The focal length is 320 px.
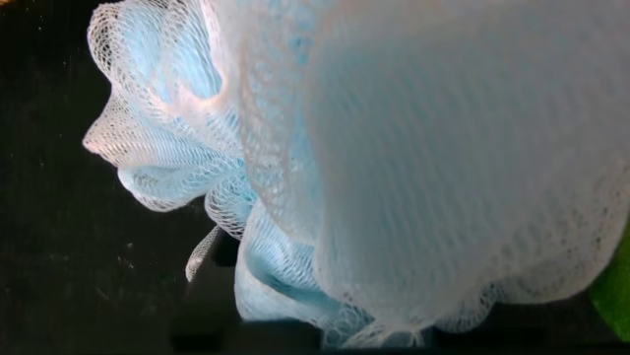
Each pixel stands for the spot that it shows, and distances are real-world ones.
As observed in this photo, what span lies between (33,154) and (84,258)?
0.054m

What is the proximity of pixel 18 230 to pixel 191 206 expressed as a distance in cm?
8.7

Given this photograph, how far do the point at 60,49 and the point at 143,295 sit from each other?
0.384 ft

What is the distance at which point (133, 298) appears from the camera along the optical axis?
0.161 m

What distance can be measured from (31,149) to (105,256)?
0.058 meters

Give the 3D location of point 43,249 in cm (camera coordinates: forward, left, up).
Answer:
(15.4, 13.0, -3.6)

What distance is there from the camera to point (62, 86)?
0.427 feet

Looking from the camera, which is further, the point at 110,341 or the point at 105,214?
the point at 110,341

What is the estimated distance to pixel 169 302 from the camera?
0.161 meters

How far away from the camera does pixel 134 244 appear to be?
0.498 feet

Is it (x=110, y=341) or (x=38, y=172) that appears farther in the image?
(x=110, y=341)

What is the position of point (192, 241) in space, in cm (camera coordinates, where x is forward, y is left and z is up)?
(15.0, 5.5, -3.1)

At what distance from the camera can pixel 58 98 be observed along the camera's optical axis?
132 millimetres

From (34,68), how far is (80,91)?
0.019 metres

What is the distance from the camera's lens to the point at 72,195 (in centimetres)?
14.5

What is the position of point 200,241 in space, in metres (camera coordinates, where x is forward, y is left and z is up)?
(0.150, 0.051, -0.031)

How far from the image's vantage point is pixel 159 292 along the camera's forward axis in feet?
0.524

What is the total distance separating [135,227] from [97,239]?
0.068 feet

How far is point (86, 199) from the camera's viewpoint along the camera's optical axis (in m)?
0.145

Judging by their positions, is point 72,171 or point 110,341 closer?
point 72,171

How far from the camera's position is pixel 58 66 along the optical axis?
0.128 meters
